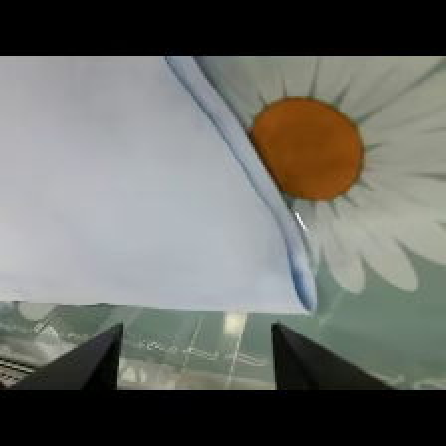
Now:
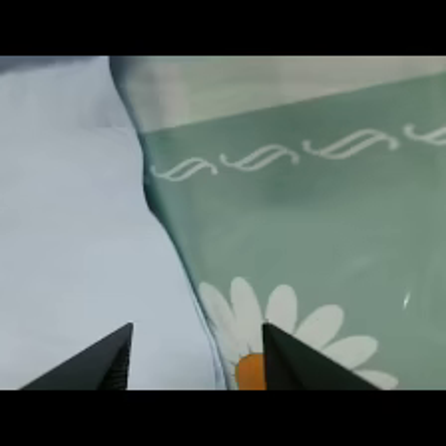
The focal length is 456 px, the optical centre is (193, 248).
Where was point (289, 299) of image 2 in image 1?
out of view
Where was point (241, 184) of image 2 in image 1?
out of view
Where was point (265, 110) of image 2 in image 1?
out of view
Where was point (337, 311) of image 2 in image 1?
out of view
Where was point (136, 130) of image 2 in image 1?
out of view
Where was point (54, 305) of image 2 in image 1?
[20, 133]
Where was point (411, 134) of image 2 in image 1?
out of view
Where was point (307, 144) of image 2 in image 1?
out of view
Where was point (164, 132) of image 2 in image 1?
out of view
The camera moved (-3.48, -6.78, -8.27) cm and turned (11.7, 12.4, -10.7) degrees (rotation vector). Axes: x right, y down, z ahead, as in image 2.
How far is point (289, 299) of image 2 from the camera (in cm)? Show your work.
In image 1: out of view, so can't triangulate
Depth ≈ 21.1 cm
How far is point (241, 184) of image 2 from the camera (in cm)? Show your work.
In image 1: out of view, so can't triangulate
Depth ≈ 20.0 cm
